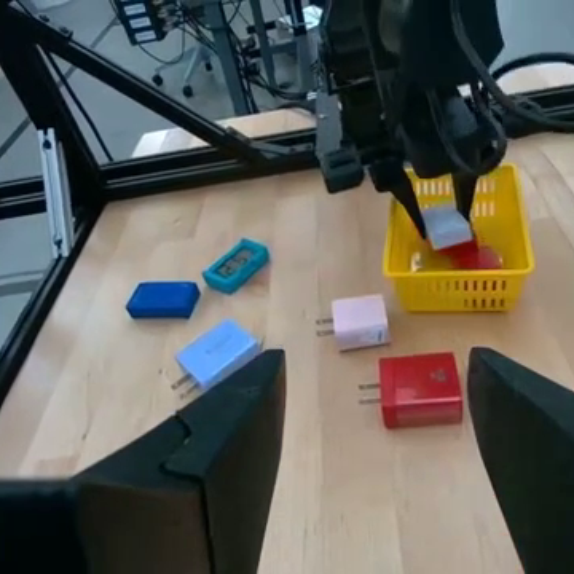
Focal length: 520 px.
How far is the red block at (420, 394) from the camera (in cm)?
36.2
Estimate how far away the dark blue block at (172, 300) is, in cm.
52.0
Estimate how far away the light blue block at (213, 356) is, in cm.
40.1
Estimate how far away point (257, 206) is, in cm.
60.8
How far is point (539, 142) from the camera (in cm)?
60.8
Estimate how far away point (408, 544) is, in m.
0.308
